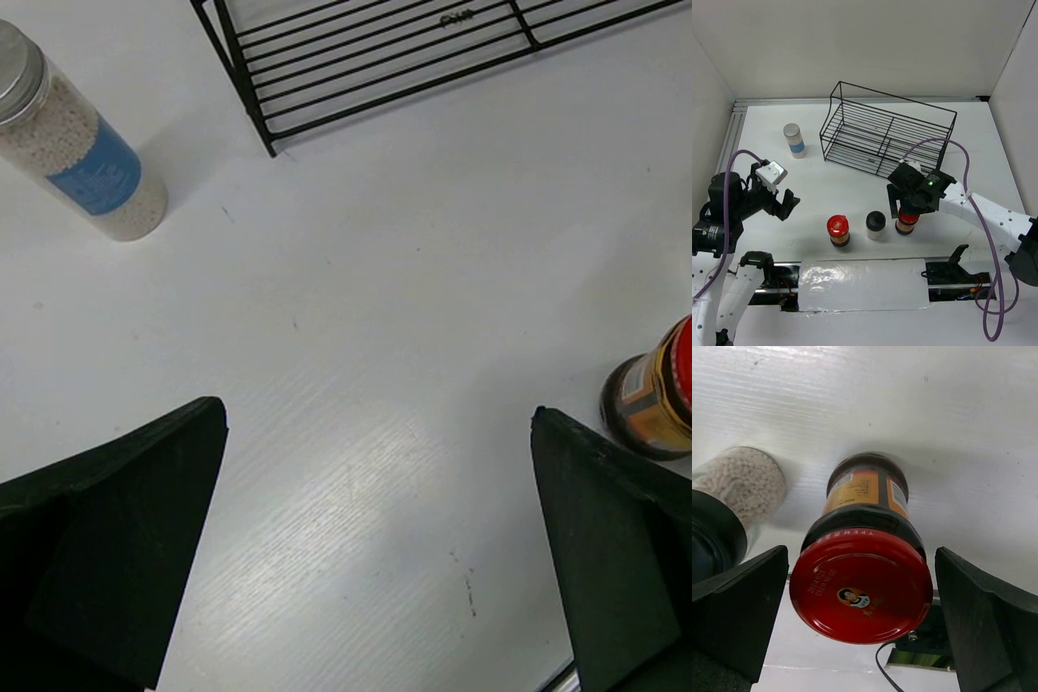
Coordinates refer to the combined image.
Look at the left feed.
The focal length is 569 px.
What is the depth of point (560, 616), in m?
0.336
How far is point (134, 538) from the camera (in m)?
0.101
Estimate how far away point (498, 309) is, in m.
0.384
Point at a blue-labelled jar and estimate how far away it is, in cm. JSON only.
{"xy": [52, 130], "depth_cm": 31.1}
